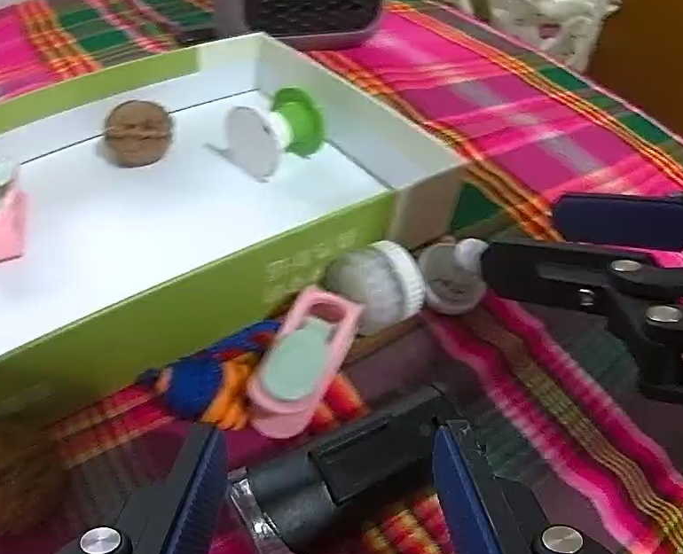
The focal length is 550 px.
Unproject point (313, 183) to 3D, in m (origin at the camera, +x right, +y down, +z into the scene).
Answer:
(-0.012, -0.040, 0.232)

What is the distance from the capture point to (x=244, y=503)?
116 millimetres

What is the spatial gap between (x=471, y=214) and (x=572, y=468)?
0.12 metres

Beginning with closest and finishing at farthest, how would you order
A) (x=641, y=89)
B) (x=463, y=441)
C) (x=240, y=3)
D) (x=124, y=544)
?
(x=124, y=544) < (x=463, y=441) < (x=240, y=3) < (x=641, y=89)

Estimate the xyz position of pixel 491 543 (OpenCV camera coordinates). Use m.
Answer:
(0.024, 0.041, 0.076)

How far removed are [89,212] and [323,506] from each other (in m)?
0.15

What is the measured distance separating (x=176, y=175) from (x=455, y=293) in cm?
12.9

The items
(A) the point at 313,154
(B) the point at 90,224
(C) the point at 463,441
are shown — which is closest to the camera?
(C) the point at 463,441

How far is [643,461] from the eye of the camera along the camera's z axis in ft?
0.50

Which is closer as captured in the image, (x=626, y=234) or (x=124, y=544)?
(x=124, y=544)

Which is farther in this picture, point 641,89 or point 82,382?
point 641,89

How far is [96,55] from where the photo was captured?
321 millimetres

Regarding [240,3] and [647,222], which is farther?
[240,3]

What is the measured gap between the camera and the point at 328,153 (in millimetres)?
250

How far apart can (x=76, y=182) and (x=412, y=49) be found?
0.852 feet

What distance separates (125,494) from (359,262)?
0.317 ft

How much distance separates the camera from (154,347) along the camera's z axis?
148 mm

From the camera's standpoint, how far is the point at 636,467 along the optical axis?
0.496ft

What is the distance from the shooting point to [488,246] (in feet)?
0.51

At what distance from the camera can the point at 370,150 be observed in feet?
0.78

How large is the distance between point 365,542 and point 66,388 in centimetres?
9.1

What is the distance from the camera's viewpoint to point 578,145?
297mm

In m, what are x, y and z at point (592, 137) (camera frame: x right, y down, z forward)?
(0.157, -0.088, 0.309)
